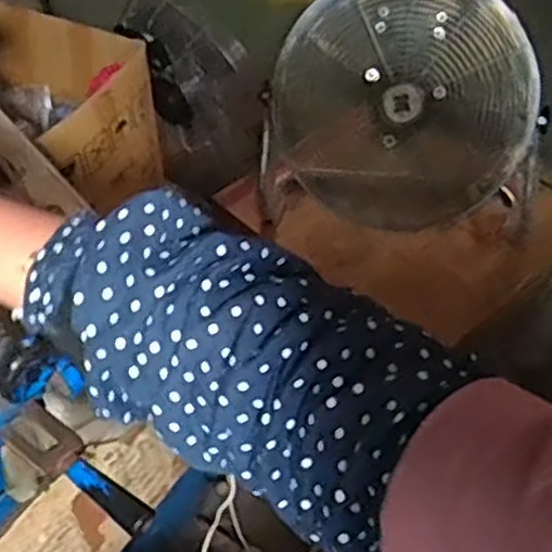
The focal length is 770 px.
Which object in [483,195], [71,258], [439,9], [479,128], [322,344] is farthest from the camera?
[483,195]

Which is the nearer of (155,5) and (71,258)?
(71,258)

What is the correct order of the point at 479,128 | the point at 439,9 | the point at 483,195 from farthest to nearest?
the point at 483,195 > the point at 479,128 > the point at 439,9

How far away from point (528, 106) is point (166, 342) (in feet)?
4.110

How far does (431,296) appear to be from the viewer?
5.802 feet

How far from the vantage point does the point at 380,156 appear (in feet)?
5.568

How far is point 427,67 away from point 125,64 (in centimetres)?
61.0

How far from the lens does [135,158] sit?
142.0 cm

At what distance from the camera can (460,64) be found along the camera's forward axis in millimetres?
1507

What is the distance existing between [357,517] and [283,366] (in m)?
0.078

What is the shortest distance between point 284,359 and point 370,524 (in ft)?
0.275

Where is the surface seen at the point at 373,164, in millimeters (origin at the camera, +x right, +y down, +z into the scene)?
(218, -251, 1742)

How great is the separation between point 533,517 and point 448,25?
134.7cm

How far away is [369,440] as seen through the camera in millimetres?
316

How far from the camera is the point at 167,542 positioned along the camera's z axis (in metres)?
1.278

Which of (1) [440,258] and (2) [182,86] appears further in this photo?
(2) [182,86]

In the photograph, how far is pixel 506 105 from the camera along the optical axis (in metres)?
1.498

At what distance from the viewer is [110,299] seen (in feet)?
1.265

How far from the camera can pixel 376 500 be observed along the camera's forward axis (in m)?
0.313

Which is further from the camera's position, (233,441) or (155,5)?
(155,5)

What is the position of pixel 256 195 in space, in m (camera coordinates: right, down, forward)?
(-0.043, -0.175, 1.679)

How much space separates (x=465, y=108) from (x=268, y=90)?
401mm

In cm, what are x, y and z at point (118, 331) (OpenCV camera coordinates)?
(-7.9, 2.8, 38.2)
